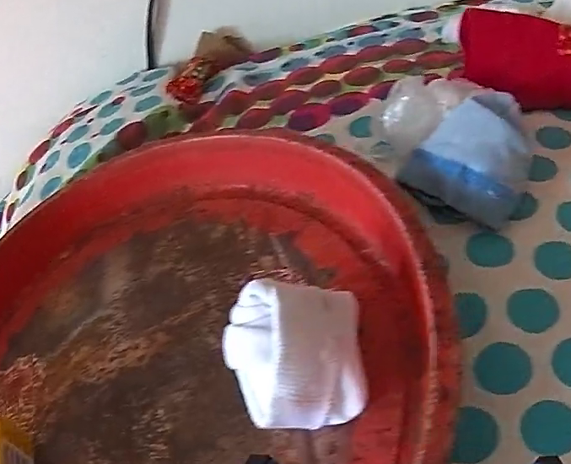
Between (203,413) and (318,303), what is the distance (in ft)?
0.255

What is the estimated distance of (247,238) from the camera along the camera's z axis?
293mm

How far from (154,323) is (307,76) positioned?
0.791ft

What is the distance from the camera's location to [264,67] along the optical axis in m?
0.449

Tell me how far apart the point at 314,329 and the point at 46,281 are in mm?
231

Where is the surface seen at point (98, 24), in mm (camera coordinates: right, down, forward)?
(-185, -200, 447)

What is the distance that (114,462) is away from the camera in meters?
0.218

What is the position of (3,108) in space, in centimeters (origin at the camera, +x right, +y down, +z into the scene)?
(-30.5, -14.1, 48.6)

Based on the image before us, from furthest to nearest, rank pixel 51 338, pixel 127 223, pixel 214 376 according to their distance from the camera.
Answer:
pixel 127 223 → pixel 51 338 → pixel 214 376

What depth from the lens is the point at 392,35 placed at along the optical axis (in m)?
0.432

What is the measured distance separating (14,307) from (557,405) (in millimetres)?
335

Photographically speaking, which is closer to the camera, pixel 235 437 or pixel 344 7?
pixel 235 437

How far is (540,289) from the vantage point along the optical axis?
21.2cm

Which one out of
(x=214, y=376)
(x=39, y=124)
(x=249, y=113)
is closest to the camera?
(x=214, y=376)

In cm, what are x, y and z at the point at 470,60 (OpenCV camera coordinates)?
(11.1, -11.3, 30.3)

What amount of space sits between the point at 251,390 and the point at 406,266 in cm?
8.3

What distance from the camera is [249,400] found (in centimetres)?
18.6

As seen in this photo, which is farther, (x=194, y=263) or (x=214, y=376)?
(x=194, y=263)

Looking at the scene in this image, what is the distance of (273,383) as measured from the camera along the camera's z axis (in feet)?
0.588

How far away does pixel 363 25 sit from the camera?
1.507 ft

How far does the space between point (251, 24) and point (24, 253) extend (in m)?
0.285

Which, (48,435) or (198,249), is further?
(198,249)

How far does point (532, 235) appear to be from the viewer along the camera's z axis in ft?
0.771
